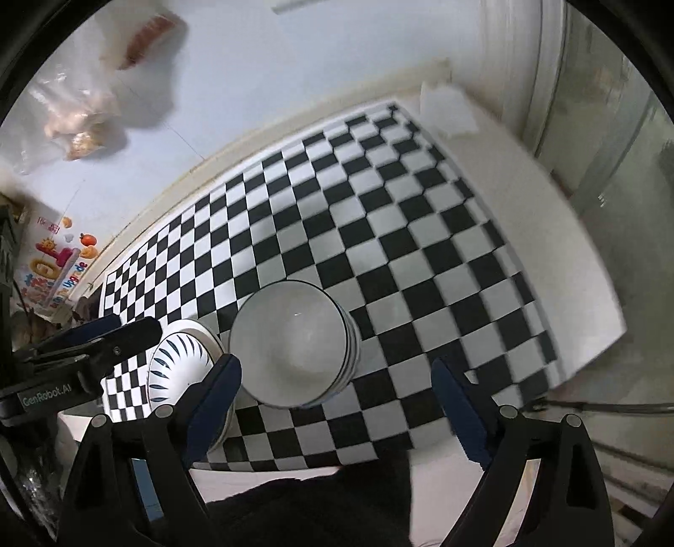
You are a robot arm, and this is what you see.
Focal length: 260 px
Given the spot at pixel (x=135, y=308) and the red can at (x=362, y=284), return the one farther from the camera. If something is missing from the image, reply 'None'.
None
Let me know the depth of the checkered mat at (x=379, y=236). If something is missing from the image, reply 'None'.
33.3 centimetres
